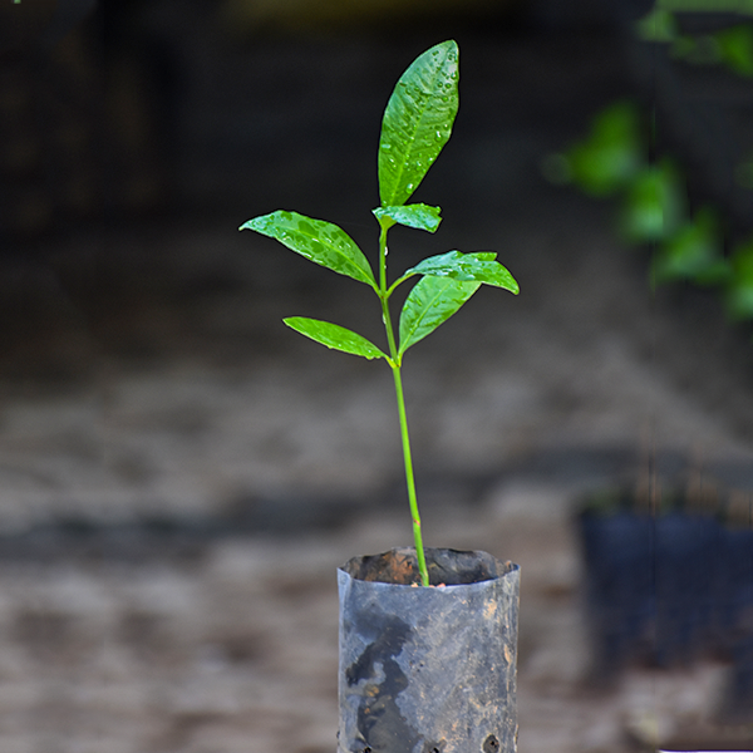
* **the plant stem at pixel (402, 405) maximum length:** 13.4 centimeters
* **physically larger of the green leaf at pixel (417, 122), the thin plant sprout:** the thin plant sprout
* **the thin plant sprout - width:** 9.4 centimeters
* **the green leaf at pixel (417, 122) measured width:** 2.5 centimeters
